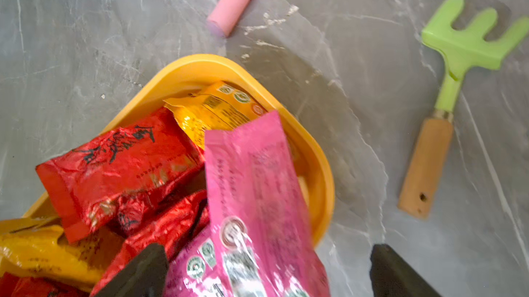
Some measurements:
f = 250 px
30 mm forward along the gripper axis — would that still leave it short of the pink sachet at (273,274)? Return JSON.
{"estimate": false}
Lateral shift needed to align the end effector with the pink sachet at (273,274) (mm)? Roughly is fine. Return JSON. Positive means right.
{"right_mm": 5}
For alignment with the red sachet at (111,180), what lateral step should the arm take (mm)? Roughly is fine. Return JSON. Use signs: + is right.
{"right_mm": -101}
